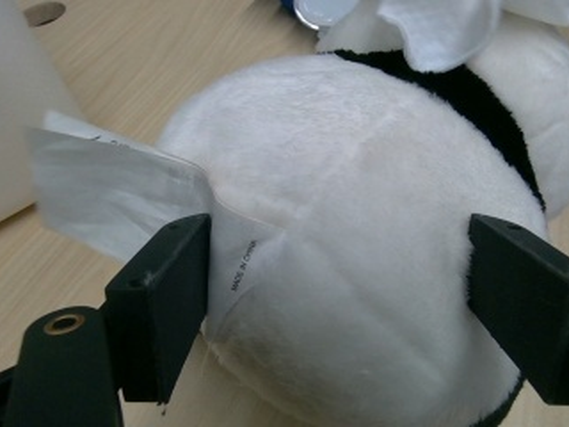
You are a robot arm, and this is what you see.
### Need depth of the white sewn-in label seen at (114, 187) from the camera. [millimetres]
122 millimetres

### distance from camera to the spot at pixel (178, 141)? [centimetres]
12.7 centimetres

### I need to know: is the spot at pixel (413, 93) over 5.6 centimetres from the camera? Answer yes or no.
Yes

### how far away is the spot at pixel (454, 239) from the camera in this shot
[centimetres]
9.5 centimetres

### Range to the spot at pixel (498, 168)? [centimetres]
10.6 centimetres

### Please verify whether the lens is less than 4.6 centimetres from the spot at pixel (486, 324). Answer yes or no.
No

